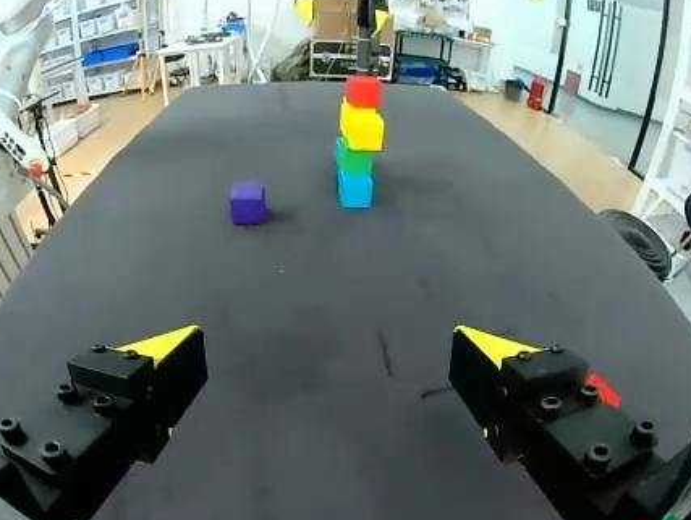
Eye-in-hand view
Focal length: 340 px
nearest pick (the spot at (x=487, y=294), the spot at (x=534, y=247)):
the spot at (x=487, y=294)
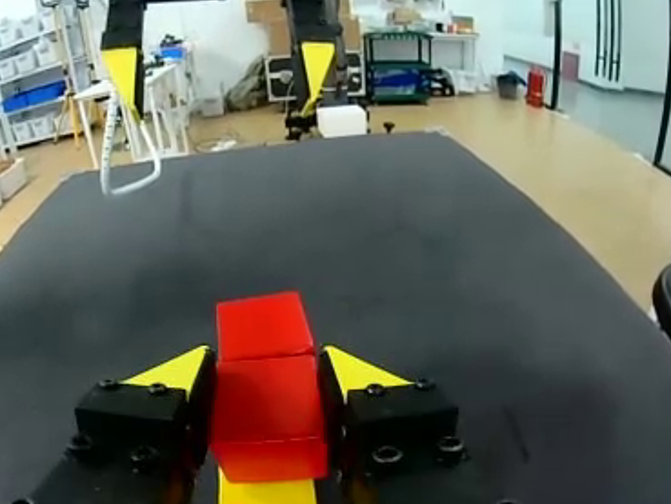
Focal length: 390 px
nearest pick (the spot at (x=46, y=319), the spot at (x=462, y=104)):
the spot at (x=46, y=319)
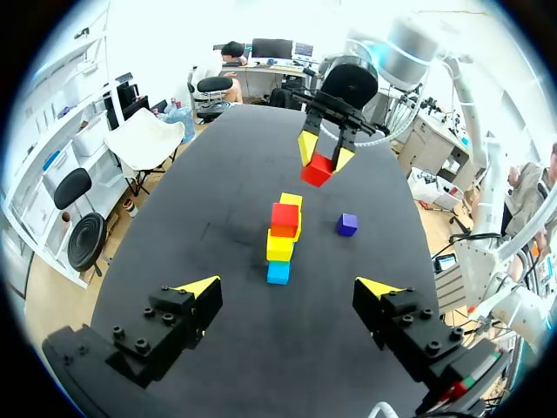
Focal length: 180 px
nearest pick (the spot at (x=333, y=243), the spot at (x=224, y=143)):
the spot at (x=333, y=243)
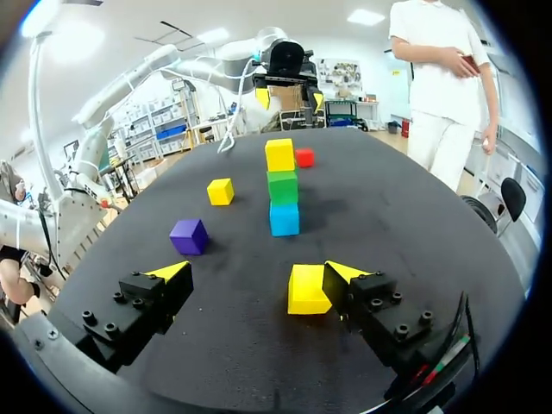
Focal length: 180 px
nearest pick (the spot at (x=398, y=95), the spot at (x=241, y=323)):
the spot at (x=241, y=323)
